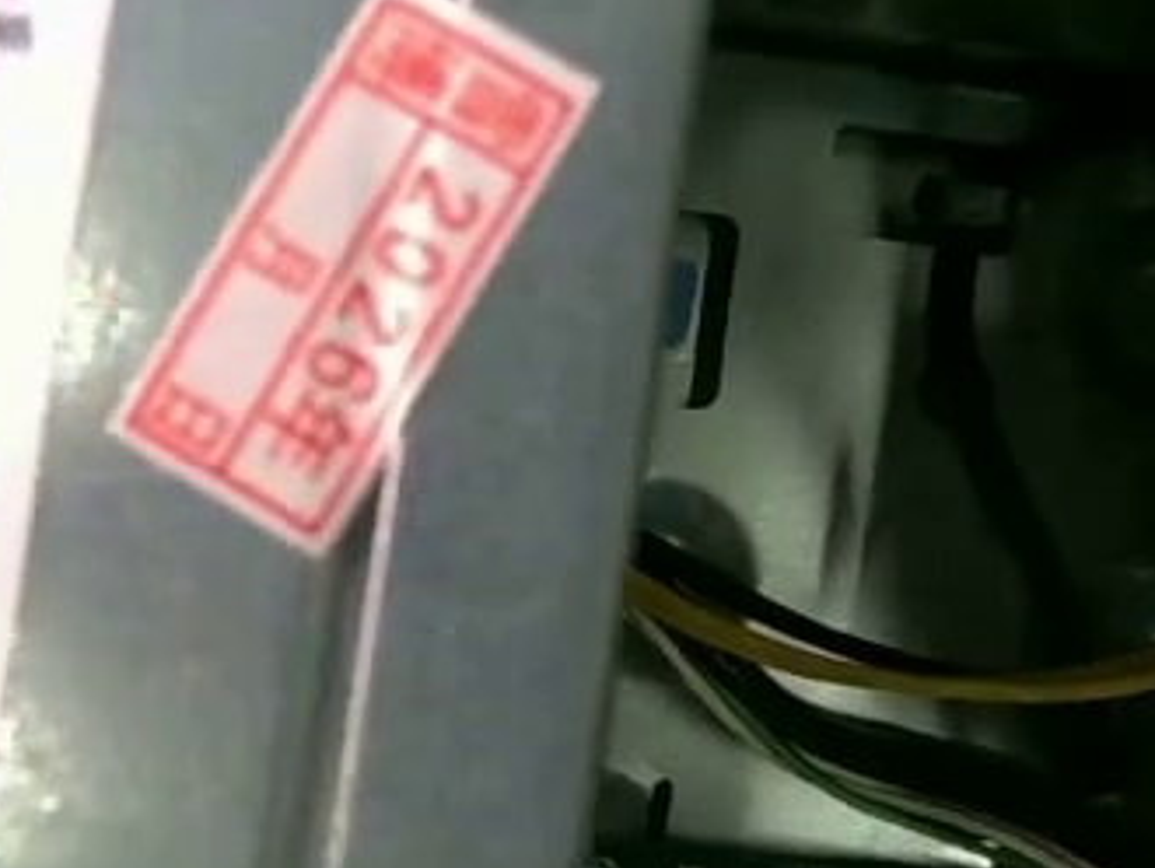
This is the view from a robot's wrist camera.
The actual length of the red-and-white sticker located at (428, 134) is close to 1.5 cm.
